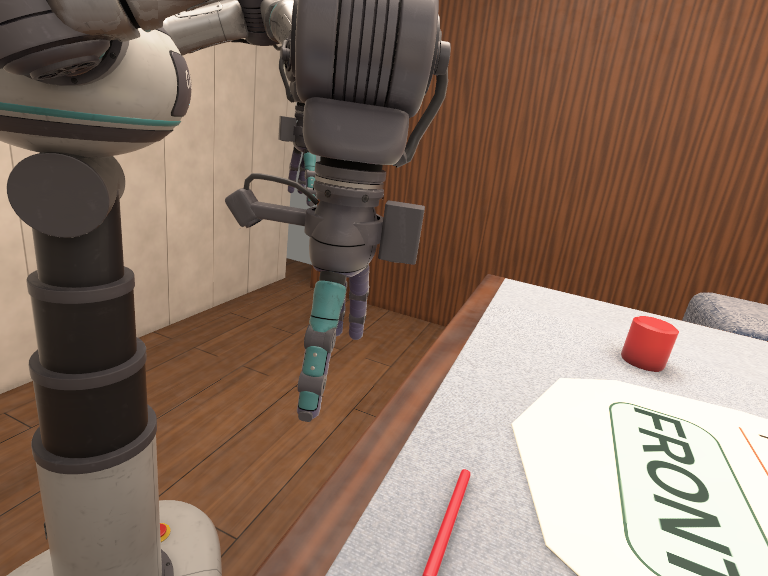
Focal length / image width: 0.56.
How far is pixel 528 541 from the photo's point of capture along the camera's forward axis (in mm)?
377

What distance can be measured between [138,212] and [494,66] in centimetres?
182.4

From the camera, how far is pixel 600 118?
2.101 metres

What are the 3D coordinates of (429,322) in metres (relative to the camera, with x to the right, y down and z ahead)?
(0.280, 0.213, 2.722)

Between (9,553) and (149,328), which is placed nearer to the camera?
(9,553)

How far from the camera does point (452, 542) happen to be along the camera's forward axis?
0.365 metres

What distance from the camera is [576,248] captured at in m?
2.291

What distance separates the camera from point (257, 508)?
1274 millimetres

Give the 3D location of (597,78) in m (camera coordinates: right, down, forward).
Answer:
(0.998, -0.979, 2.065)

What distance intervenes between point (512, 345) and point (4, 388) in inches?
71.32

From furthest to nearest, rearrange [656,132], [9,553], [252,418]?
1. [656,132]
2. [252,418]
3. [9,553]

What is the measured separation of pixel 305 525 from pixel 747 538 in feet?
1.333

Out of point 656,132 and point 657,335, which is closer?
point 657,335

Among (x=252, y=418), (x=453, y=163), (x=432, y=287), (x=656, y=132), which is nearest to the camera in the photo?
(x=252, y=418)

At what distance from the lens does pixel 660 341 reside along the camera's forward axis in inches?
27.81

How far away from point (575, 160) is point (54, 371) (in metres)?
2.251

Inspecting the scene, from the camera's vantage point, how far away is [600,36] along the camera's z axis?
2018 mm

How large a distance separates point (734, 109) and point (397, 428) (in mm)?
2245

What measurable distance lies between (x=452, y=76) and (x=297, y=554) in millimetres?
2400

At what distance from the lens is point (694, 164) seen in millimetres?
2006

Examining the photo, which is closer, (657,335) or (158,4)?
(158,4)

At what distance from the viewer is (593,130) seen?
83.67 inches

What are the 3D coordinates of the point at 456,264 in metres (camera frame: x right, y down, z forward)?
(0.421, -0.136, 2.565)
